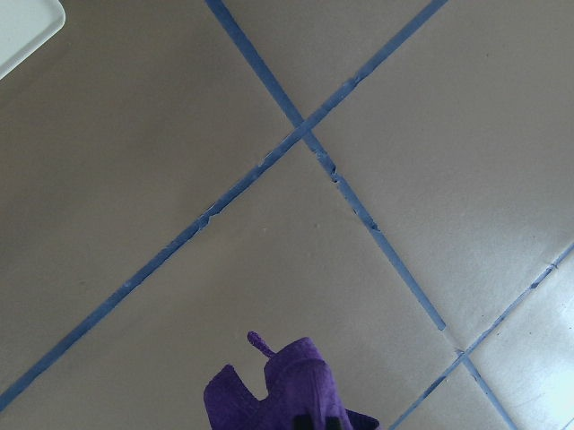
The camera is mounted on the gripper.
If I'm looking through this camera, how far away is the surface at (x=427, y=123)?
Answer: roughly 39.2 cm
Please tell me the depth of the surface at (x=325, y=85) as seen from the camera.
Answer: roughly 33.6 cm
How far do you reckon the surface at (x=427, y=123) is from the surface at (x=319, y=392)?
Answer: roughly 29.6 cm
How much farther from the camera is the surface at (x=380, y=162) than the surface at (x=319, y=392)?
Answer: roughly 21.1 cm
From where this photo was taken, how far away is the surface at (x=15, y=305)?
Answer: roughly 29.6 cm
